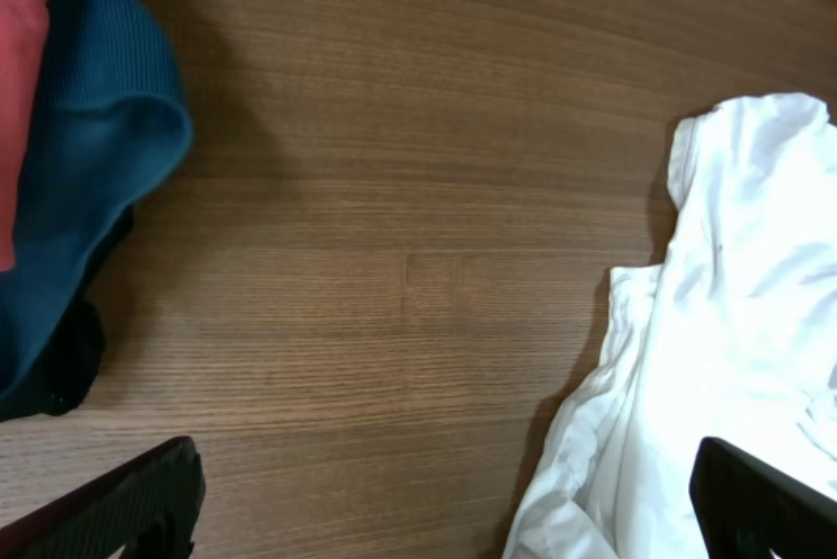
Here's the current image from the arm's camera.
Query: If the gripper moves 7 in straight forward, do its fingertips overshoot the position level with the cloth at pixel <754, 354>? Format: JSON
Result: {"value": false}
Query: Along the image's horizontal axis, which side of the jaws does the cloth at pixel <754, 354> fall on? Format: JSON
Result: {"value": "right"}
